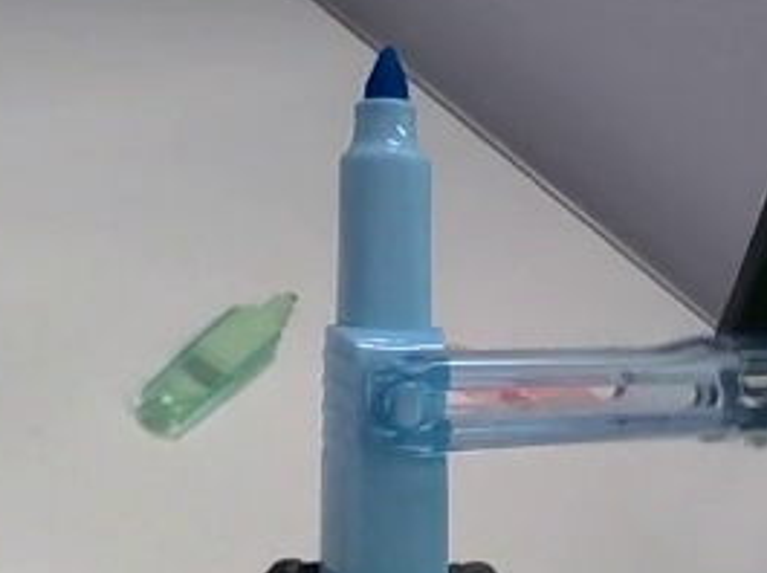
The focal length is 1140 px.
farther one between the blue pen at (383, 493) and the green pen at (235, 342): green pen
